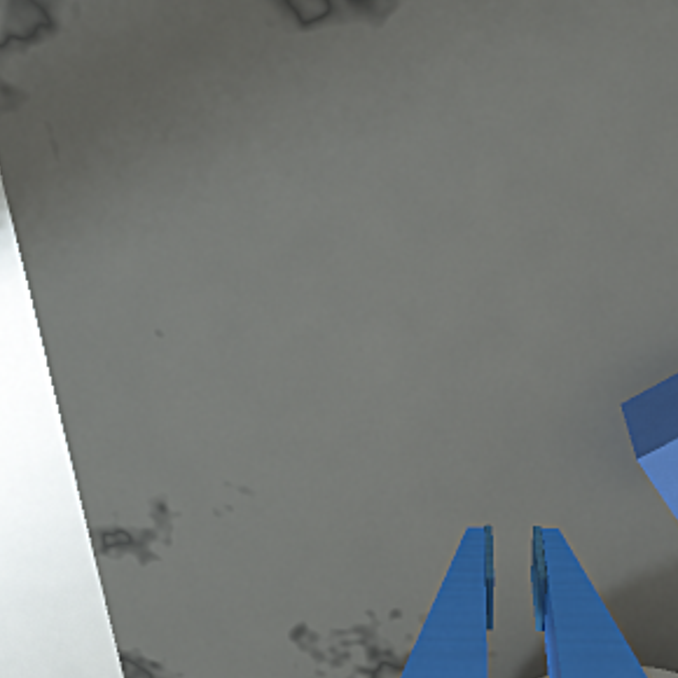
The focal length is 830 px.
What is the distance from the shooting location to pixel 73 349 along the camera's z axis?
12.46 inches

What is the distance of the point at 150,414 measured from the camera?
1.059 feet

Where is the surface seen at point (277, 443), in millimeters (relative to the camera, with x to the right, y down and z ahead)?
(-22, 39, 319)

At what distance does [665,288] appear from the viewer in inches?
10.56

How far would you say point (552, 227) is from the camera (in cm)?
26.7

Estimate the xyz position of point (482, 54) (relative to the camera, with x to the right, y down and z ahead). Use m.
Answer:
(0.044, -0.087, 0.249)

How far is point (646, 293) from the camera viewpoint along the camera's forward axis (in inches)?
10.63

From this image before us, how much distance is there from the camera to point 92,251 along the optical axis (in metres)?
0.299

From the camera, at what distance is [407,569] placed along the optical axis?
0.334 meters

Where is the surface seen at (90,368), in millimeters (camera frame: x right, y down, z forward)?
(-89, 11, 319)

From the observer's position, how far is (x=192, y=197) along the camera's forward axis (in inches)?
11.20

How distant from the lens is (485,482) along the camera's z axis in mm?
311
